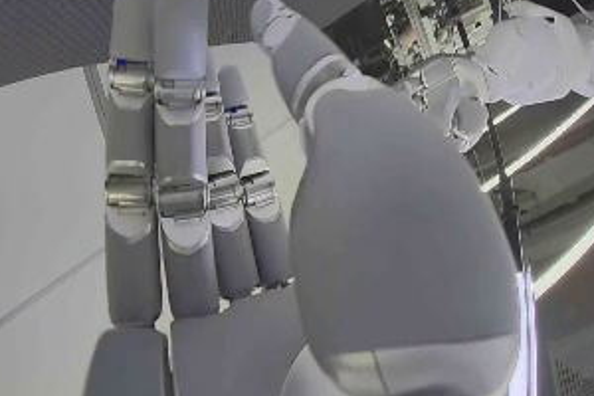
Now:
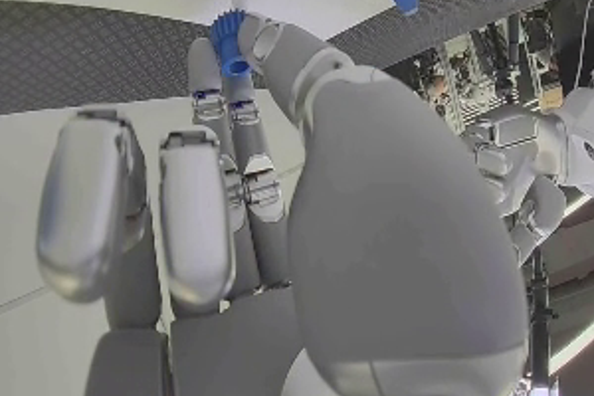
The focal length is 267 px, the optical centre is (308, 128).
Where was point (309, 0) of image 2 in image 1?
out of view
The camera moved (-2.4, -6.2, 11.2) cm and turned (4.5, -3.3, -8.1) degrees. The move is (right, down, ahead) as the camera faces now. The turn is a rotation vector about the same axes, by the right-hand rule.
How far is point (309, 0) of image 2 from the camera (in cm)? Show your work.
In image 1: out of view, so can't triangulate
Depth ≈ 18.4 cm
